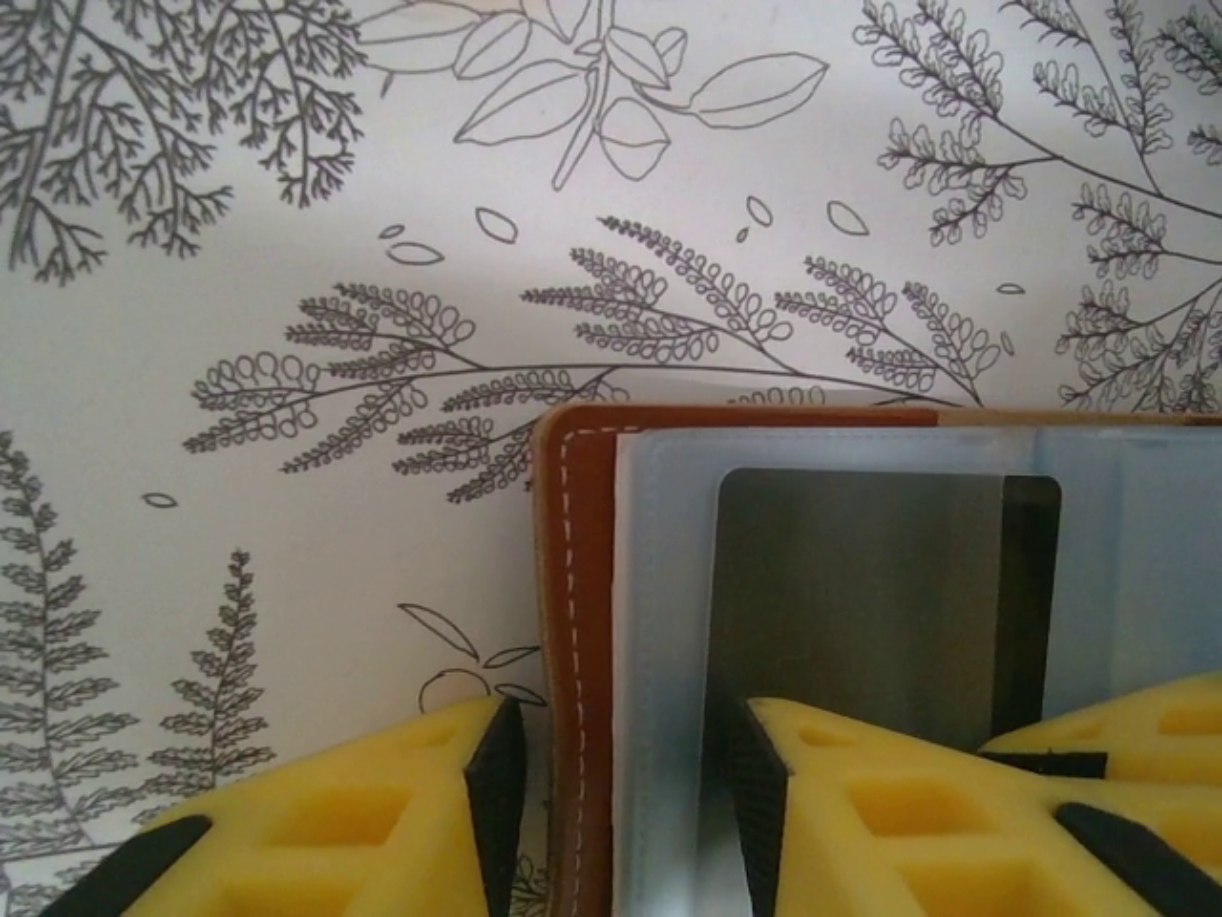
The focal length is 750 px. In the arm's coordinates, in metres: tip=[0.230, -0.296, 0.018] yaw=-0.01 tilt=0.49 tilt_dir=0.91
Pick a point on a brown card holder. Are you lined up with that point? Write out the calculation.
Brown card holder: pixel (575, 575)
Spot straight below the gripper: (631, 732)
Gap right in the image ≈ -0.008 m
Gap up in the image ≈ 0.022 m
Image right, in the arm's axes = (cos(yaw), sin(yaw)) = (cos(-0.01), sin(-0.01)) = (1.000, -0.010)
Image up, in the arm's axes = (-sin(yaw), cos(yaw)) = (0.010, 1.000)
Move = gap right × image right + gap up × image up = -0.008 × (1.000, -0.010) + 0.022 × (0.010, 1.000) = (-0.008, 0.022) m
Goal = tip + move = (0.230, -0.296) + (-0.008, 0.022) = (0.222, -0.274) m
Length of the move = √((-0.008)² + 0.022²) = 0.023 m
Lined up (within 0.02 m)? 0.023 ≥ 0.02, so no
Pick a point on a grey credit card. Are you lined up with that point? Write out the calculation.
Grey credit card: pixel (860, 575)
Spot straight below the gripper: (631, 732)
Gap right in the image ≈ 0.030 m
Gap up in the image ≈ 0.019 m
Image right, in the arm's axes = (cos(yaw), sin(yaw)) = (cos(-0.01), sin(-0.01)) = (1.000, -0.010)
Image up, in the arm's axes = (-sin(yaw), cos(yaw)) = (0.010, 1.000)
Move = gap right × image right + gap up × image up = 0.030 × (1.000, -0.010) + 0.019 × (0.010, 1.000) = (0.030, 0.019) m
Goal = tip + move = (0.230, -0.296) + (0.030, 0.019) = (0.260, -0.277) m
Length of the move = √(0.030² + 0.019²) = 0.036 m
Lined up (within 0.02 m)? 0.036 ≥ 0.02, so no
